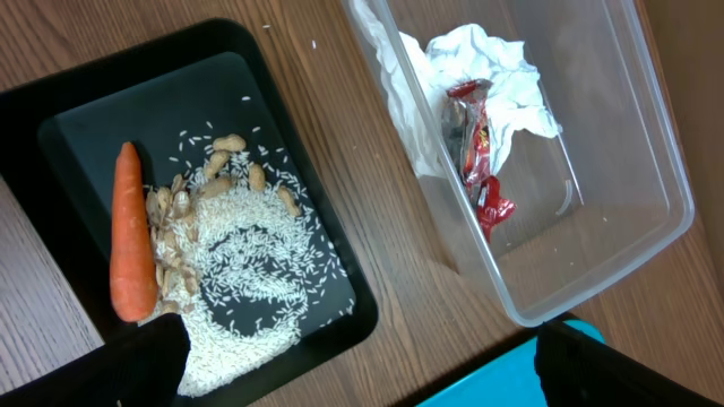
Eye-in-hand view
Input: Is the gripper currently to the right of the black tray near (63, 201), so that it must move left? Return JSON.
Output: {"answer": true}
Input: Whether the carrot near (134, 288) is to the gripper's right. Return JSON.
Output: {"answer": false}
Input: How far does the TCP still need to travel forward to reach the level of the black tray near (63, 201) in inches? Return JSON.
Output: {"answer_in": 6.9}
